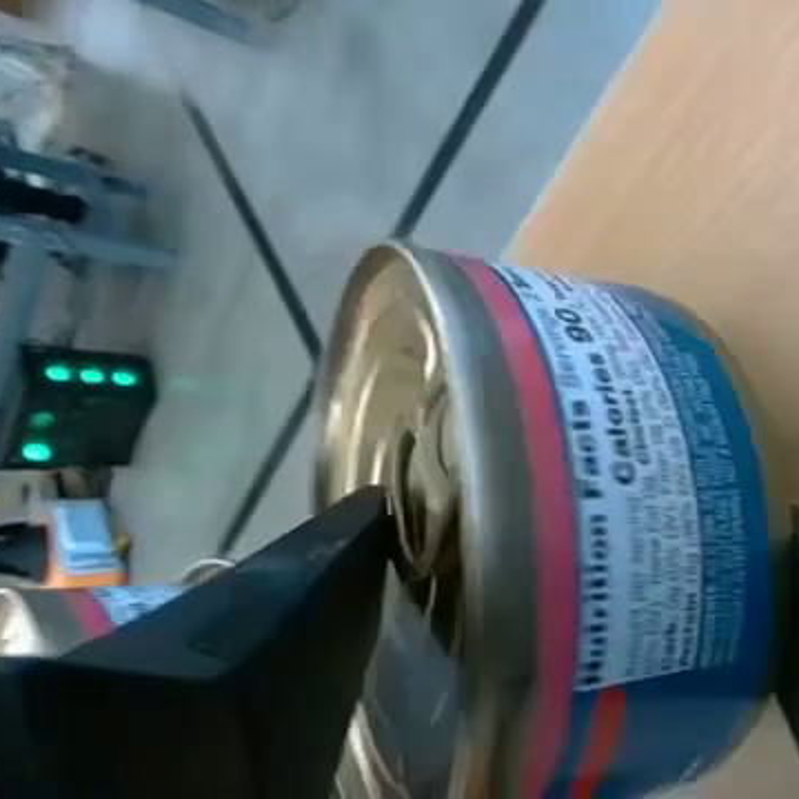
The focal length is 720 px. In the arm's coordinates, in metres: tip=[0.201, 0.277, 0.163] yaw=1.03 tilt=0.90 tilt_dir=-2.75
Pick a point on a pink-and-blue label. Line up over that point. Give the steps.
Pink-and-blue label: pixel (595, 511)
Where the gripper would land: (556, 531)
Gap right in the picture ≈ 0.023 m
Gap up in the picture ≈ 0.003 m
Picture right, in the arm's axes = (cos(yaw), sin(yaw)) = (cos(1.03), sin(1.03)) = (0.515, 0.857)
Picture up, in the arm's axes = (-sin(yaw), cos(yaw)) = (-0.857, 0.515)
Move = gap right × picture right + gap up × picture up = 0.023 × (0.515, 0.857) + 0.003 × (-0.857, 0.515) = (0.009, 0.021) m
Goal = tip + move = (0.201, 0.277) + (0.009, 0.021) = (0.210, 0.298) m
Length of the move = √(0.009² + 0.021²) = 0.023 m
Lined up to begin with (within 0.02 m)? 0.023 ≥ 0.02, so no
